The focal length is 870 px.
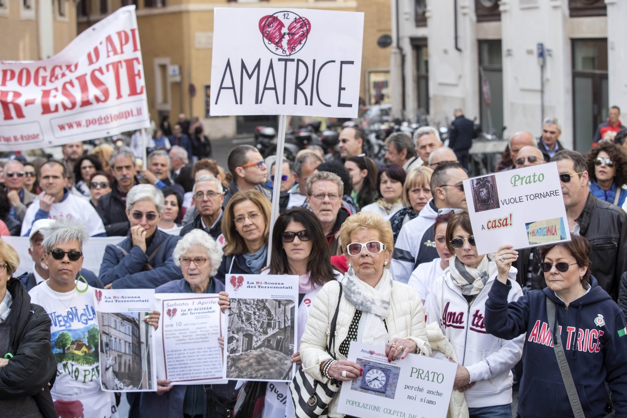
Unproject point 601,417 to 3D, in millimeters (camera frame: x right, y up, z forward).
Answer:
(1454, -1053, 4398)

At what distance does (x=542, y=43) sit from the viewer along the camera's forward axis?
2314cm

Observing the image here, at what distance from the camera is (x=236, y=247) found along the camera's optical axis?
598 centimetres

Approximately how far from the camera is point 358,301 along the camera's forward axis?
4473mm

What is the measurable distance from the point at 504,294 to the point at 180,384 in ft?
7.30

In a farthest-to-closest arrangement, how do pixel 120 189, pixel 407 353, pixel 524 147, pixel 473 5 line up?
pixel 473 5 > pixel 120 189 > pixel 524 147 > pixel 407 353

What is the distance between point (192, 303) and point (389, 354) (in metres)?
1.65

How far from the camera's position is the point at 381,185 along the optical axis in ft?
25.2

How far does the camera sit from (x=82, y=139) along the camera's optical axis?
9688 millimetres

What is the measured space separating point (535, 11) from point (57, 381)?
2079 centimetres

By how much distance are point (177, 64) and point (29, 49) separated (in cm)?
1016

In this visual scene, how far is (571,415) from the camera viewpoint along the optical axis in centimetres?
438

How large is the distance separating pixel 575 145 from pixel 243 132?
2077 centimetres

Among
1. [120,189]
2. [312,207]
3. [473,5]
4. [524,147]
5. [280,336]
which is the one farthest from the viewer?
[473,5]

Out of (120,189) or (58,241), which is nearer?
(58,241)

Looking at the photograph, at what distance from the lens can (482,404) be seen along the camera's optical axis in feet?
15.7

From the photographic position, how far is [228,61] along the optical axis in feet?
19.0

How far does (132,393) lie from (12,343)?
1.43 meters

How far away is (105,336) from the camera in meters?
5.52

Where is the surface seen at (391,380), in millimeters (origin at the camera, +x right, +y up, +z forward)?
(397, -871, 4426)

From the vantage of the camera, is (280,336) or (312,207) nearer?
(280,336)

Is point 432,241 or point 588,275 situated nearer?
point 588,275

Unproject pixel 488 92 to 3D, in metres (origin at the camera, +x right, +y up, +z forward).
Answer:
(4.14, 2.75, 20.56)
